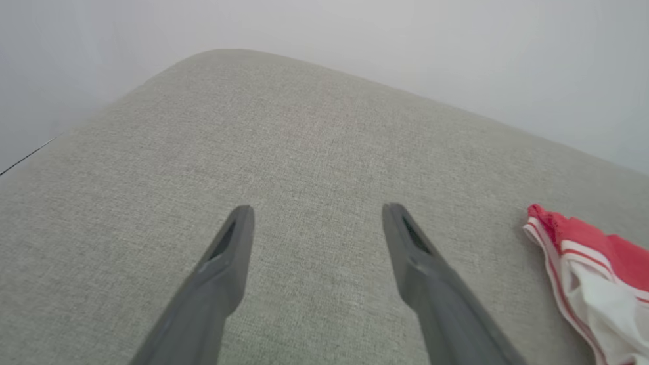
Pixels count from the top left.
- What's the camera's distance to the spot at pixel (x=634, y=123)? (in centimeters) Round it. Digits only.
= 51
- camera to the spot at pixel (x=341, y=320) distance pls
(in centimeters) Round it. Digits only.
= 17
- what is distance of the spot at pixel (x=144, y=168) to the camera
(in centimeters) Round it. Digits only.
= 22
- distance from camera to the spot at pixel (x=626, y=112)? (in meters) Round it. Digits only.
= 0.50
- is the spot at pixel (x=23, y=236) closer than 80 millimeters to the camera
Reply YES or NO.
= NO
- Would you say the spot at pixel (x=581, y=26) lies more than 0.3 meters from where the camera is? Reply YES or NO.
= YES
